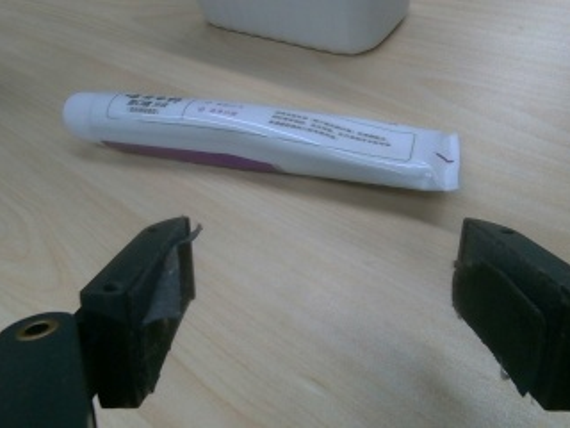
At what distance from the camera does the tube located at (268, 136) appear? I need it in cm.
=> about 16.9 centimeters
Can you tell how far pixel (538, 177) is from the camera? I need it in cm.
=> about 16.2 centimeters
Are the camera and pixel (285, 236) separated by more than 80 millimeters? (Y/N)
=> Y
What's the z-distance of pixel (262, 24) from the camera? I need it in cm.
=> about 25.3 centimeters
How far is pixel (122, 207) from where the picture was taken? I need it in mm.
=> about 195 millimeters
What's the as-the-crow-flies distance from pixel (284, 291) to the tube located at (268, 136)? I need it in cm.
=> about 6.7 centimeters
